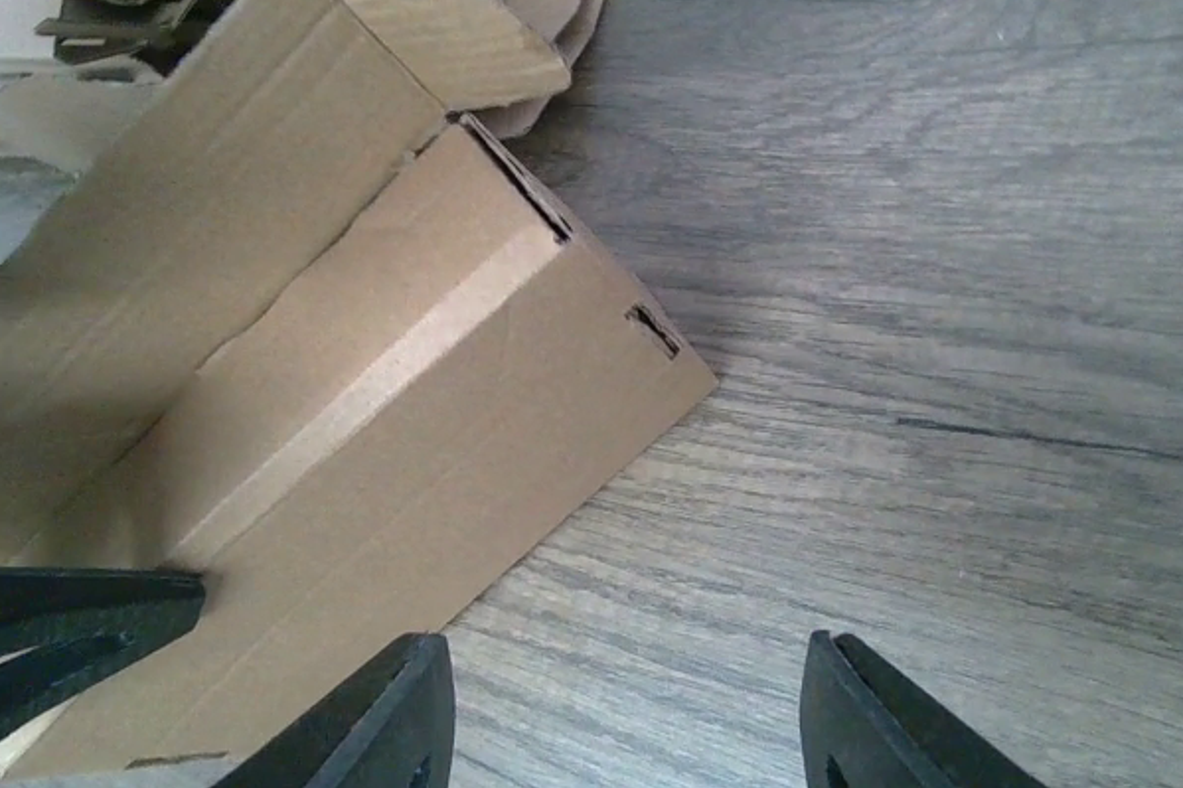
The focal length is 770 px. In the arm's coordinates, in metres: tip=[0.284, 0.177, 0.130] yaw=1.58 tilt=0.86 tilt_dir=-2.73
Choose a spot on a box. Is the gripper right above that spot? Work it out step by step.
Box: pixel (453, 376)
Going straight down, the gripper lands at: (816, 673)
Gap right in the picture ~ -0.053 m
Gap up in the picture ~ 0.058 m
Picture right, in the arm's axes = (cos(yaw), sin(yaw)) = (cos(1.58), sin(1.58)) = (-0.009, 1.000)
Picture up, in the arm's axes = (-sin(yaw), cos(yaw)) = (-1.000, -0.009)
Move = gap right * picture right + gap up * picture up = -0.053 * (-0.009, 1.000) + 0.058 * (-1.000, -0.009) = (-0.058, -0.054) m
Goal = tip + move = (0.284, 0.177) + (-0.058, -0.054) = (0.226, 0.123) m
Distance to move = sqrt((-0.058)**2 + (-0.054)**2) = 0.079 m
Lined up (within 0.02 m)? 0.079 >= 0.02, so no
